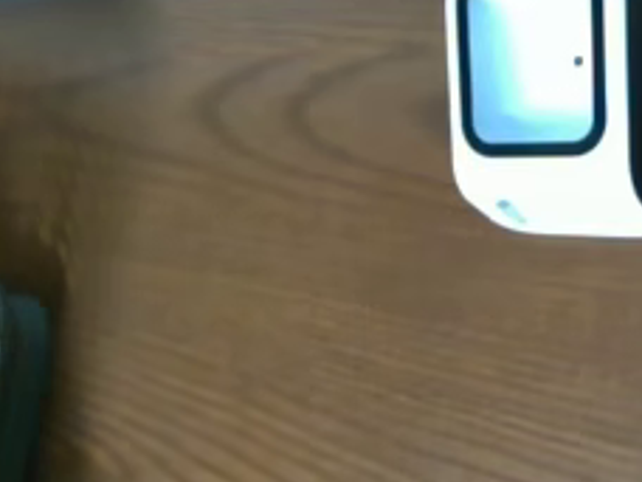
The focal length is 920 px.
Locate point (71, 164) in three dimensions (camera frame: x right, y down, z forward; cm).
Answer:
(-18.7, -5.8, 75.1)

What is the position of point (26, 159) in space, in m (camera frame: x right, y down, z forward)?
(-0.233, -0.065, 0.797)

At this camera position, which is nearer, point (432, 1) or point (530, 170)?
point (530, 170)

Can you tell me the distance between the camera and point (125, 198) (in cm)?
69.7

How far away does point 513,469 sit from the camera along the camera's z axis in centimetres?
43.9

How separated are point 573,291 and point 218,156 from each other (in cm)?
28.7

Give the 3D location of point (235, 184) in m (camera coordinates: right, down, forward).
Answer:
(-0.053, -0.036, 0.619)

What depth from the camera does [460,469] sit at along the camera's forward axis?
460 mm

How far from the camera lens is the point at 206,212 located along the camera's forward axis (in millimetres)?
632

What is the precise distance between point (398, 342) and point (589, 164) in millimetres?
171

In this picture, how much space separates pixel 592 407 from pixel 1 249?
0.541 metres

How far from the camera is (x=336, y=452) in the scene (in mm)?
517

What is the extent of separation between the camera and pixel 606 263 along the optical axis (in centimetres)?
42.7

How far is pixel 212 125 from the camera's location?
0.647m

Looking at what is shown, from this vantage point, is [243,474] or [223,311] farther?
[223,311]

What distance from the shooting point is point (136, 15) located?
733 mm

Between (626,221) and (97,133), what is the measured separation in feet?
1.506

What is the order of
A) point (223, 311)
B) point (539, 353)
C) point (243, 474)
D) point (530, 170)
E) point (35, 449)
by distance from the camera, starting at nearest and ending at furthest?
1. point (530, 170)
2. point (539, 353)
3. point (243, 474)
4. point (223, 311)
5. point (35, 449)

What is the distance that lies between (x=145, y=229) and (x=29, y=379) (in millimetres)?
143

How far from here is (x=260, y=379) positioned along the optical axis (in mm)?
568

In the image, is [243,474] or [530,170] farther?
[243,474]

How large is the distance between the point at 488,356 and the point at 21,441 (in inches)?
15.40

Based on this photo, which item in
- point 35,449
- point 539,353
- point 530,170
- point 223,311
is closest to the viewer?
point 530,170
